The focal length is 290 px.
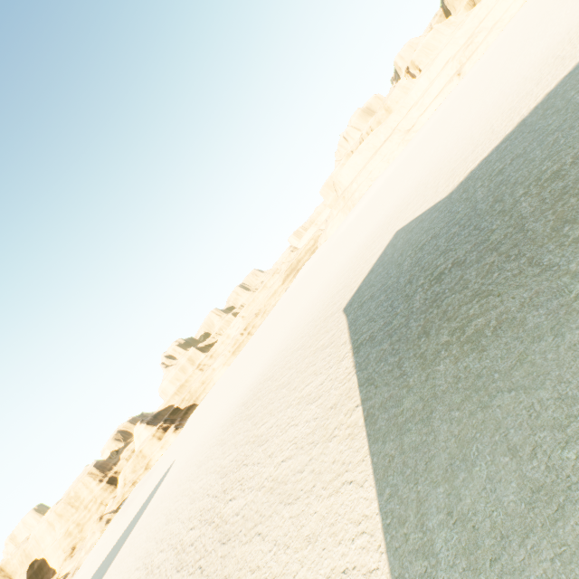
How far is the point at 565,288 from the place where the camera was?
4883 mm

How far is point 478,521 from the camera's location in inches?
143

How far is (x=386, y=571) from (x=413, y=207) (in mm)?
18921

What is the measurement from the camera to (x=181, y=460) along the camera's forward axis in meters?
32.1

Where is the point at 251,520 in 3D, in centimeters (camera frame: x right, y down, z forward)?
(-113, 697, 873)

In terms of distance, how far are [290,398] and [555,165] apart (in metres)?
12.5

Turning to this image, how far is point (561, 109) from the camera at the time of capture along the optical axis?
32.6 ft

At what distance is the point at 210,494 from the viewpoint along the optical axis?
1420 centimetres

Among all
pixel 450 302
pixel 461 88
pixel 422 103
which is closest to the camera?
pixel 450 302

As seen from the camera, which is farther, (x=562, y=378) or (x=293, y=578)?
(x=293, y=578)

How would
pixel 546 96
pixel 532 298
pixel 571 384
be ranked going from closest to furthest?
1. pixel 571 384
2. pixel 532 298
3. pixel 546 96

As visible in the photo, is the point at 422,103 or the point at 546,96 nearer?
the point at 546,96

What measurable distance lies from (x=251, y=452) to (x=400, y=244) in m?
12.8

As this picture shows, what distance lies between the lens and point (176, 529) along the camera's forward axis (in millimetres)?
15000

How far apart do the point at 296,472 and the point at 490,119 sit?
851 inches

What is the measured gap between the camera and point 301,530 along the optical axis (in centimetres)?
645

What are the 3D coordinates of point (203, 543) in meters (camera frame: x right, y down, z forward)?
(-3.22, 9.44, 10.77)

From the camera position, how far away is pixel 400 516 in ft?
15.1

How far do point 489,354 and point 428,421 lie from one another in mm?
1679

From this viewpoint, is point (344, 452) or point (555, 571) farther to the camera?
point (344, 452)

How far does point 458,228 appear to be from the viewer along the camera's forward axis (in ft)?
34.4

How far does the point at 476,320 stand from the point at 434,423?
2447mm

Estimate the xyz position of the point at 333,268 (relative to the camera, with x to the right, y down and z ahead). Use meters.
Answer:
(5.09, -2.47, 33.59)
